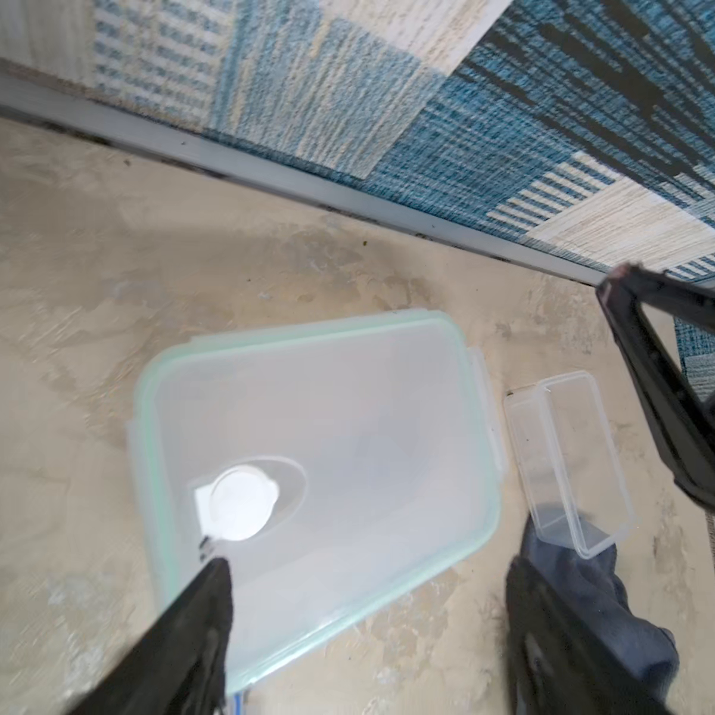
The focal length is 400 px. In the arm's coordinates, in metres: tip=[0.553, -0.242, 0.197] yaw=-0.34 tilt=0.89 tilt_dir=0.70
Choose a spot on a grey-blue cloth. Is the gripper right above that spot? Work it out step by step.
Grey-blue cloth: at (587, 584)
Going straight down, the gripper lands at: (218, 508)
Gap right in the image ≈ 0.299 m
Gap up in the image ≈ -0.070 m
Image right, in the arm's axes = (cos(yaw), sin(yaw)) = (cos(-0.34), sin(-0.34)) = (0.943, -0.333)
Image up, in the arm's axes = (-sin(yaw), cos(yaw)) = (0.333, 0.943)
Move = gap right · image right + gap up · image up = 0.299 · (0.943, -0.333) + (-0.070) · (0.333, 0.943) = (0.259, -0.166) m
New position = tip + move = (0.553, -0.242) + (0.259, -0.166) = (0.812, -0.408) m
Length of the move = √(0.259² + (-0.166)²) = 0.308 m
Lined up (within 0.02 m)? 0.308 ≥ 0.02, so no
